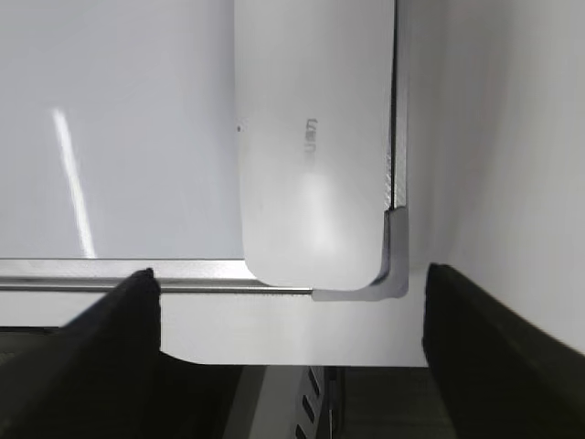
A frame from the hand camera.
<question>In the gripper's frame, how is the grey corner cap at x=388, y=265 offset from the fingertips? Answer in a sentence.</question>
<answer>Move the gripper 5.1 cm right, 4.8 cm down and 9.0 cm forward.</answer>
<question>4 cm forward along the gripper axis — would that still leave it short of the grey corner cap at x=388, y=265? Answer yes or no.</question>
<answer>yes</answer>
